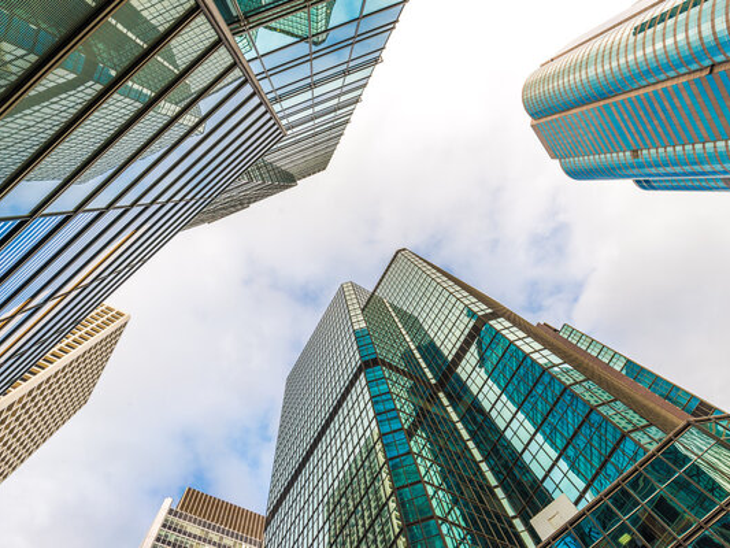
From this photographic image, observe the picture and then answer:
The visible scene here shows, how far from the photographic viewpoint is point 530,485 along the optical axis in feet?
123

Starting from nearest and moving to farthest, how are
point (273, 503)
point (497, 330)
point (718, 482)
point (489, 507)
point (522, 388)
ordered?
point (718, 482) < point (489, 507) < point (522, 388) < point (497, 330) < point (273, 503)

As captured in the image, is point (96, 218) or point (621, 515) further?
point (621, 515)

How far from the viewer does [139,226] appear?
56.5 feet

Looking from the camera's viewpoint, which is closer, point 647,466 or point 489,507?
point 647,466

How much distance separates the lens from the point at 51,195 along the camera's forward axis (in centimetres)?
870

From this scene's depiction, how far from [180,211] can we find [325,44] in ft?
38.8

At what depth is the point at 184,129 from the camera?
11.9m

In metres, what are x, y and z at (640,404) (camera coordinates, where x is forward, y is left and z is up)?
(39.11, -28.37, -13.47)

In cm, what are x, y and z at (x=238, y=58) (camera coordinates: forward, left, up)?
(1019, 327, 562)

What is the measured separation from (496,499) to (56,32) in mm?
43547

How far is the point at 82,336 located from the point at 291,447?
131 feet

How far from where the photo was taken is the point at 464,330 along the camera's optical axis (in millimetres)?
61737

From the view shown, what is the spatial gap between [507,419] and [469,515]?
17.3 metres

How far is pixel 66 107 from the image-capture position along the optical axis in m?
7.08

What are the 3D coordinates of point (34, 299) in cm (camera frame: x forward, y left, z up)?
(1425, 1186, -92)

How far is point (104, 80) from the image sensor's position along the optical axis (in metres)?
7.27

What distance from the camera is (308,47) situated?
1465cm

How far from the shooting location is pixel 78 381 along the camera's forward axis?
67160 mm

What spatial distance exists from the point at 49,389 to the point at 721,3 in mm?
117646

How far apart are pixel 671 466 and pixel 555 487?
17.4 metres

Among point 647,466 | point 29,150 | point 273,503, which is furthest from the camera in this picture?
point 273,503
